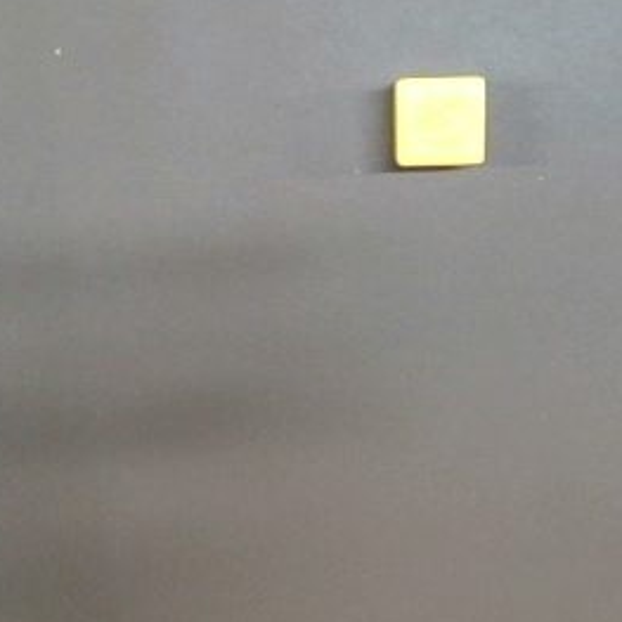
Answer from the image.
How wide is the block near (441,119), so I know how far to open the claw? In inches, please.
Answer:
Approximately 2.2 in.
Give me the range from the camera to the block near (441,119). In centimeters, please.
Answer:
Approximately 53.0 cm.
